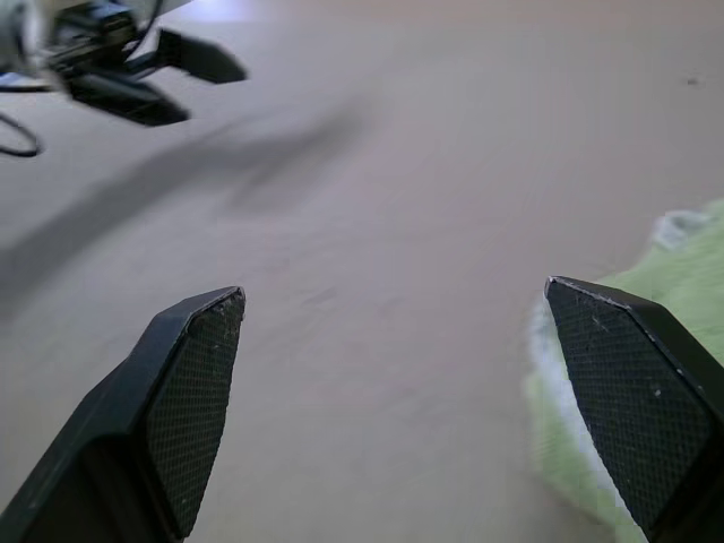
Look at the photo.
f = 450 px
### What is the depth value of the spot at pixel <605, 463>? Answer in cm.
7.9 centimetres

### Find which of the spot at pixel <287, 183> and the spot at pixel <626, 467> lies farther from the camera.
the spot at pixel <287, 183>

### Estimate the real-world distance between the spot at pixel <135, 77> and the spot at pixel <287, 183>. Answer in cm.
12.9 centimetres

### Distance of the spot at pixel <294, 205> from the lens? Answer in cm.
31.6 centimetres

### Find the depth of the spot at pixel <655, 455>. Answer in cm.
6.6 centimetres

### Does the spot at pixel <135, 77> appear closer to the camera than the spot at pixel <189, 517> in this picture? (Y/N)
N

### Taking depth into account, what's the distance between the spot at pixel <655, 455> and the spot at pixel <294, 205>? Answer in cm.
27.5 centimetres

### Any idea how far the spot at pixel <189, 517> is from the spot at pixel <605, 463>? Answer in cm.
7.2 centimetres

